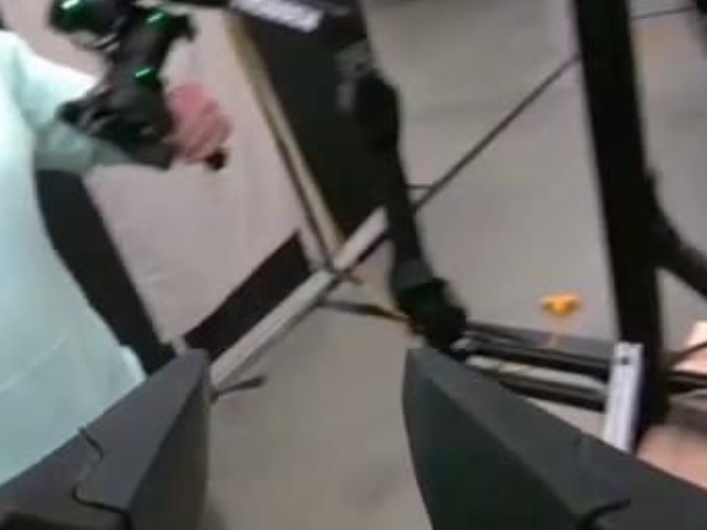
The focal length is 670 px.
Compute the depth of the spot at x=273, y=320 in camera coordinates. 8.9 feet
how much further back is the spot at x=75, y=178 compared to the spot at x=627, y=120 4.7 feet
If you measured from the camera, would the spot at x=149, y=333 or the spot at x=320, y=267 be closer? the spot at x=149, y=333
Give me the range from the camera to the spot at x=545, y=157. 11.3 feet
The spot at x=316, y=166 — depth? 9.7 feet
Estimate the real-world distance between the spot at x=75, y=178 and the spot at x=320, y=267. 4.0 feet
